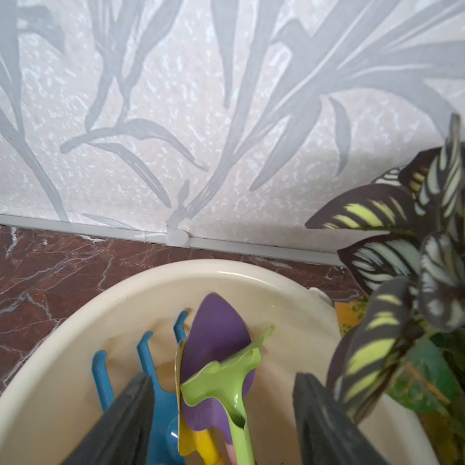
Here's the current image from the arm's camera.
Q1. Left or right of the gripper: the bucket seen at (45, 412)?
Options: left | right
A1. left

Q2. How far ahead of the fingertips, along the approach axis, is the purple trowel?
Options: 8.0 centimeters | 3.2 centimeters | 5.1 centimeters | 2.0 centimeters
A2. 8.0 centimeters

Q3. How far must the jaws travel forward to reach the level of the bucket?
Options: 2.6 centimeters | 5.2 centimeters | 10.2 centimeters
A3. 2.6 centimeters

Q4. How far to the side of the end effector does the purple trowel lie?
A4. left 0.3 centimeters

